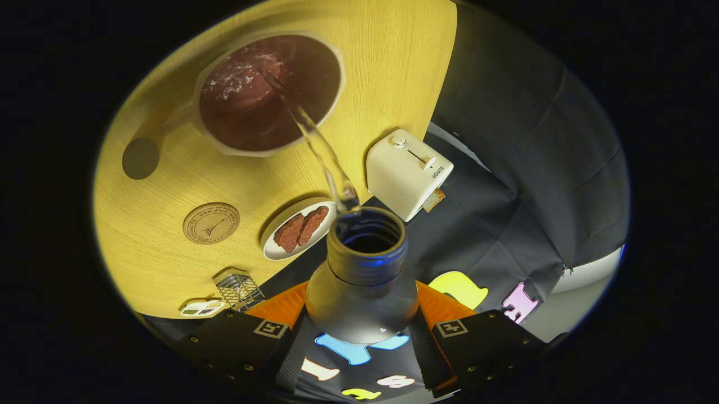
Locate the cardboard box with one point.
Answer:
cardboard box not visible
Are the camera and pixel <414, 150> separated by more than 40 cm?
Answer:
no
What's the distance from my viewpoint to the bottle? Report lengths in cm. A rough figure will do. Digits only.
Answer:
7
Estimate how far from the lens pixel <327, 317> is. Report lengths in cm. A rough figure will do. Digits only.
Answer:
8
